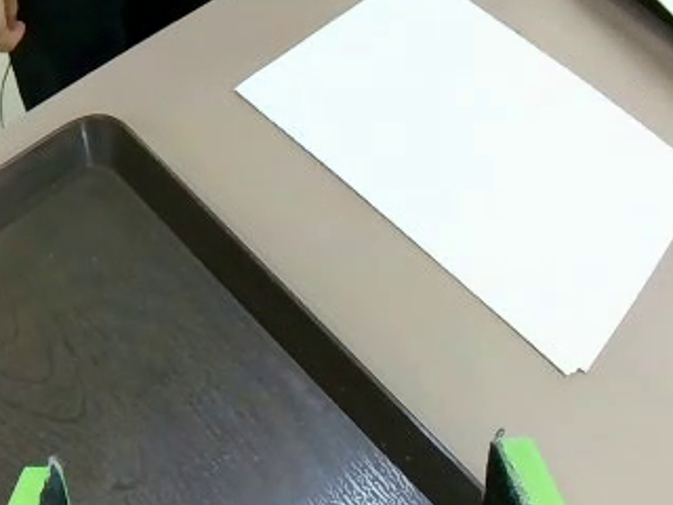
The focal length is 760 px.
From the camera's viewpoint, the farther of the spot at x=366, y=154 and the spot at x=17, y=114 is the spot at x=17, y=114.
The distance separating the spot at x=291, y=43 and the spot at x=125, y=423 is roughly 307 mm.
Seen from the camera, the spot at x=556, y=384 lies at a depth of 456 mm.
